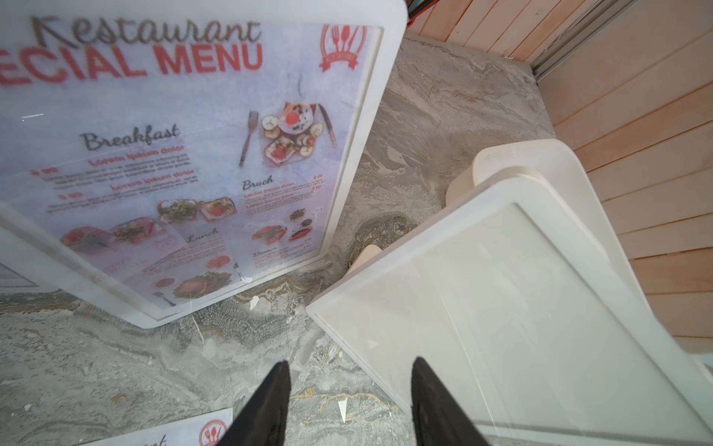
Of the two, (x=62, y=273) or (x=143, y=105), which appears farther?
(x=62, y=273)

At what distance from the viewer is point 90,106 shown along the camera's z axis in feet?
0.242

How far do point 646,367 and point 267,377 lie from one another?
0.148 meters

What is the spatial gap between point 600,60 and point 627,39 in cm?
4.1

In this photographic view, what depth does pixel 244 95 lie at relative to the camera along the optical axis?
9.3 centimetres

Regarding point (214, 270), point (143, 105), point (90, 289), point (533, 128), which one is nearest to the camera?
point (143, 105)

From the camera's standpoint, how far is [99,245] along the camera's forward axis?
0.114 metres

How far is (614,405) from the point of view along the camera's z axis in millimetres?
120

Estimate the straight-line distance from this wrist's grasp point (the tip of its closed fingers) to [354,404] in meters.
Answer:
0.192

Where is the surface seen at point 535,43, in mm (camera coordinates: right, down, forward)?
(400, -373, 539)

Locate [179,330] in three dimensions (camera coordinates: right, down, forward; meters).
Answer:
(-0.147, 0.083, 0.215)

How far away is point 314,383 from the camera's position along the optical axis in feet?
0.791

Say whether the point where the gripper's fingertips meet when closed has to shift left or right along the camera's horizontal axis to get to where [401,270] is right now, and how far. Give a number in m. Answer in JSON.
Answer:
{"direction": "right", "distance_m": 0.028}

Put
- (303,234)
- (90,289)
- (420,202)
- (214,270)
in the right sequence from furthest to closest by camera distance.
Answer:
(420,202) → (303,234) → (214,270) → (90,289)

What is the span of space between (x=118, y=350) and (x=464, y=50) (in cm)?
63.9

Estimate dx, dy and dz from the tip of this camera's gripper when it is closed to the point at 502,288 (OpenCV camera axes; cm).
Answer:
(7.0, -2.5, 1.9)

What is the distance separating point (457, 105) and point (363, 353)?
0.407 meters

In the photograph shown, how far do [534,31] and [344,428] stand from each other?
0.727m

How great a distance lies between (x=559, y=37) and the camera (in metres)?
0.536

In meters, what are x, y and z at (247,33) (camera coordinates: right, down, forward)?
(-0.033, -0.057, 0.079)

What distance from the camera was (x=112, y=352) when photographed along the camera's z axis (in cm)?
19.7

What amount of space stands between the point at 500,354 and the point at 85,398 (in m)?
0.289

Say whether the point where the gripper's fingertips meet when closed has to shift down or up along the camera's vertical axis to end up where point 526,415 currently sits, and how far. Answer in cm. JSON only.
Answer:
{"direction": "down", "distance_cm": 6.1}

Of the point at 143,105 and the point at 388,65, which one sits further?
the point at 388,65

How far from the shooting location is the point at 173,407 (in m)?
0.201

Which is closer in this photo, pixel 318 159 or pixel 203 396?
pixel 318 159

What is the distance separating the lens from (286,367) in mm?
91
